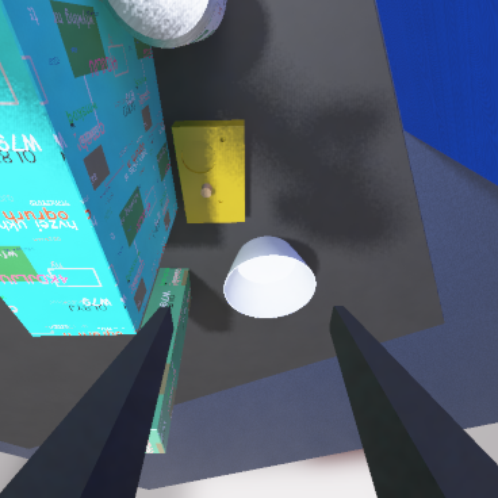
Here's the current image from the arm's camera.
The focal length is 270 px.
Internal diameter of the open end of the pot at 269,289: 12.2cm
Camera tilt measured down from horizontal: 50 deg
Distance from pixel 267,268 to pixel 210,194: 16.5cm
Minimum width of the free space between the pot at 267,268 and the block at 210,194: 3.8cm
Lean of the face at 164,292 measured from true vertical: 0 deg
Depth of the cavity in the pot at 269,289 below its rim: 5.5cm
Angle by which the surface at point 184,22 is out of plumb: 89 deg
